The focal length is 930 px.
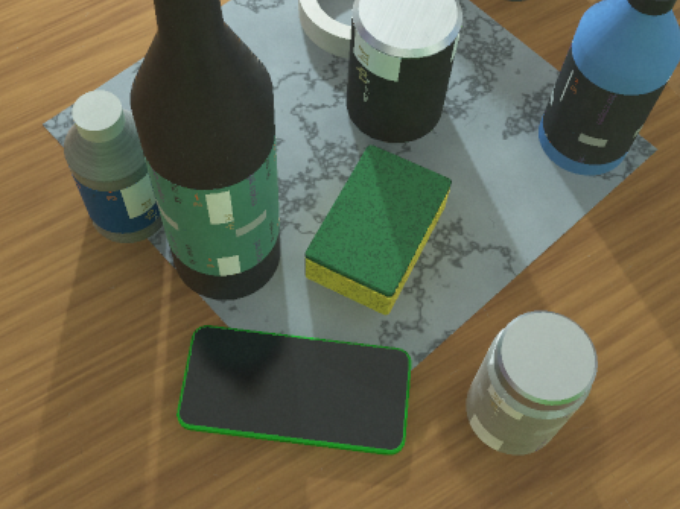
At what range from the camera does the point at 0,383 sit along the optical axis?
1.997 ft

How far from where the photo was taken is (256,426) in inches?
23.36

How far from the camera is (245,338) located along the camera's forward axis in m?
0.620

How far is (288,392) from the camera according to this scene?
0.604 metres

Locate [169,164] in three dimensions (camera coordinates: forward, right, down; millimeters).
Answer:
(489, -90, -48)

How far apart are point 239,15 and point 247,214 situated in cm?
27.0

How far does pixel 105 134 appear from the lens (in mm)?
559

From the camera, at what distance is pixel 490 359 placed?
53.7 cm

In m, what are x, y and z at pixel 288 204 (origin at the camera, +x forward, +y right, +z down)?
(0.676, -0.038, -0.037)

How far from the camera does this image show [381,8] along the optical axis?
0.619 m

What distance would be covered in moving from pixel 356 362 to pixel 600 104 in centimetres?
23.5

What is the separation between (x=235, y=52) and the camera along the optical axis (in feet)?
1.488
